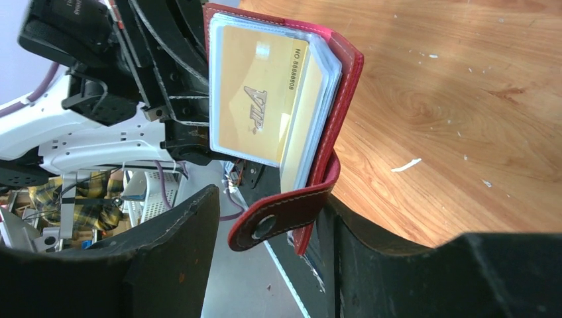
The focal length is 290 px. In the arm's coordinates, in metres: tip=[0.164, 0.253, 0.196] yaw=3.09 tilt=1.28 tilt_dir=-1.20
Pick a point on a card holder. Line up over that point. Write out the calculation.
Card holder: pixel (285, 211)
Where the gripper would land: (439, 198)
Offset right in the picture ≈ 0.038 m (measured in the arm's xy plane; from this camera angle, the point appears left of the landing spot)
Offset up in the picture ≈ -0.010 m
Picture right, in the arm's axes = (cos(yaw), sin(yaw)) = (cos(3.09), sin(3.09)) = (-0.999, 0.052)
Picture up, in the arm's axes = (-sin(yaw), cos(yaw)) = (-0.052, -0.999)
Move = offset right × picture right + offset up × picture up = 0.038 × (-0.999, 0.052) + (-0.010) × (-0.052, -0.999) = (-0.037, 0.012) m
Target = tip + move = (0.164, 0.253) + (-0.037, 0.012) = (0.127, 0.265) m
Distance to move = √((-0.037)² + 0.012²) = 0.039 m
Lined up before the move (within 0.02 m)? 0.039 ≥ 0.02, so no
